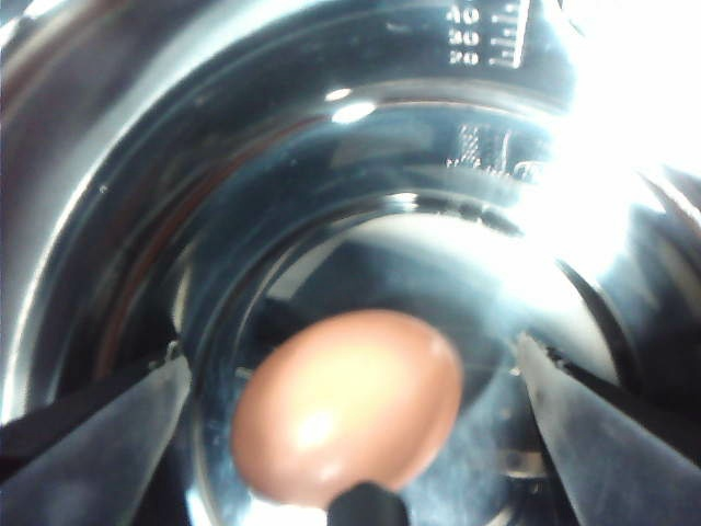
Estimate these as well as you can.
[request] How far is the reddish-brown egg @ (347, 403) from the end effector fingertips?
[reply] 1.2 in.
